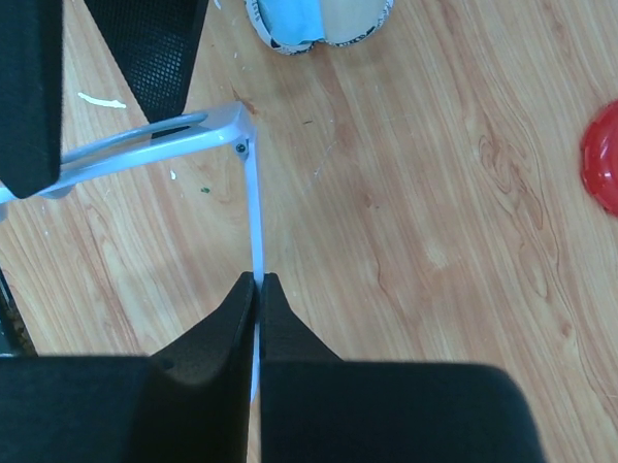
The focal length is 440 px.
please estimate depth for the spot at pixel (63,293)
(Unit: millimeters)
302
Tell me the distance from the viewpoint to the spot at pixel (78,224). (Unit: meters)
0.302
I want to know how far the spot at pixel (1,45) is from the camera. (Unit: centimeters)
7.2
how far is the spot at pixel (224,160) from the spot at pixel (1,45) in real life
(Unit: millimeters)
242
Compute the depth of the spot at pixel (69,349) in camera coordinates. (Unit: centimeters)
30.5
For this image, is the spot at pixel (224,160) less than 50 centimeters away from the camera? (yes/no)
yes
